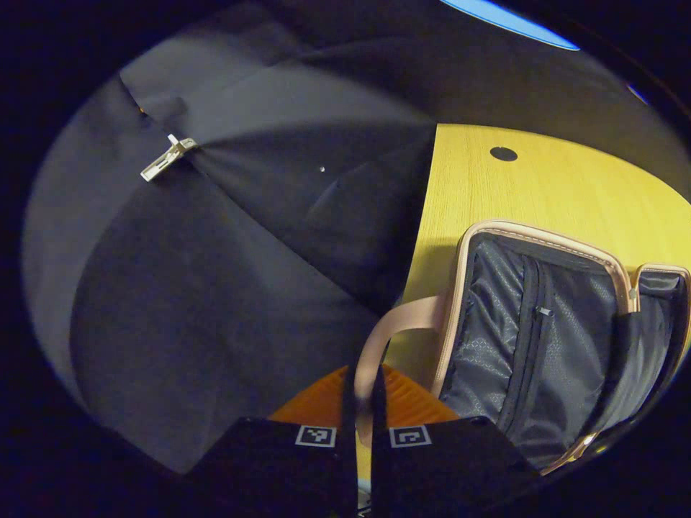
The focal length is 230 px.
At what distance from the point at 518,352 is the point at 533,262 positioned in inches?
2.99

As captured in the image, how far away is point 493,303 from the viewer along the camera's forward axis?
0.13 m

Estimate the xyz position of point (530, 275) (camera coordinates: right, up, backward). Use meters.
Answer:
(0.131, -0.013, -0.125)

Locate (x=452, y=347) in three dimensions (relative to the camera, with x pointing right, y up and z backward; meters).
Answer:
(0.064, -0.061, -0.119)

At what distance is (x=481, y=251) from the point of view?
0.446 feet

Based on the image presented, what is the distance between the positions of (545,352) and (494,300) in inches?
2.36

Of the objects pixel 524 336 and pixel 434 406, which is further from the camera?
pixel 524 336

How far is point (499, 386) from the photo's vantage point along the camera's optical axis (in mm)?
102

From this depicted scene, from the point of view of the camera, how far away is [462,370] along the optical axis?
114mm

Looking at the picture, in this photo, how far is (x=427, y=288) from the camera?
16.9 centimetres

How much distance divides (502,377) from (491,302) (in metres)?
0.06

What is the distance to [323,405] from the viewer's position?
0.08 m

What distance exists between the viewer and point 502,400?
0.10 m

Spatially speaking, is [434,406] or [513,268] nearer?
[434,406]

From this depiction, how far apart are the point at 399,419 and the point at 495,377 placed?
0.08m

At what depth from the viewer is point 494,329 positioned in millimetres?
119

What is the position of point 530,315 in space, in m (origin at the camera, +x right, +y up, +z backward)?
(0.126, -0.044, -0.116)

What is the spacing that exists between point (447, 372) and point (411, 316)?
1.90 inches

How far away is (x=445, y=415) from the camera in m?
0.07

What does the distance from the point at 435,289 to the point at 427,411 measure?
110 millimetres
